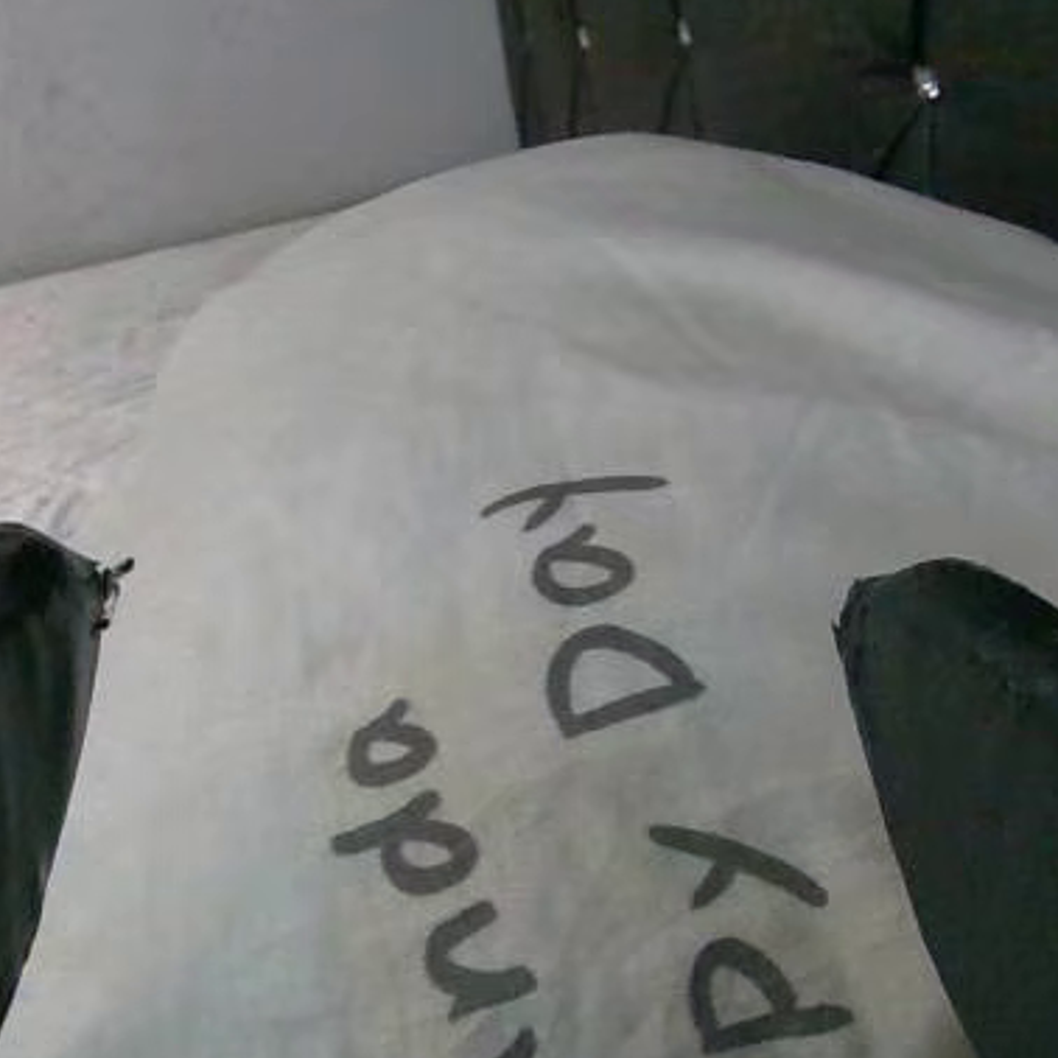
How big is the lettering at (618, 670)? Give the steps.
Real span: about 2.1 cm
Edges: (545, 693), (674, 653)
Apparent span = sqrt((674 - 545)^2 + (693 - 653)^2) = 135 px
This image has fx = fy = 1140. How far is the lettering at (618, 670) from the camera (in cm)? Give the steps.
Depth = focal length * real span / apparent span = 1140 * 2.1 / 135 = 17.7 cm
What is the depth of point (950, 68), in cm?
38.5
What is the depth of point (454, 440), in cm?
25.9
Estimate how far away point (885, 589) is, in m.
0.098
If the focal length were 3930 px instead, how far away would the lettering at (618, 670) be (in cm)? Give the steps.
Depth = focal length * real span / apparent span = 3930 * 2.1 / 135 = 61.1 cm
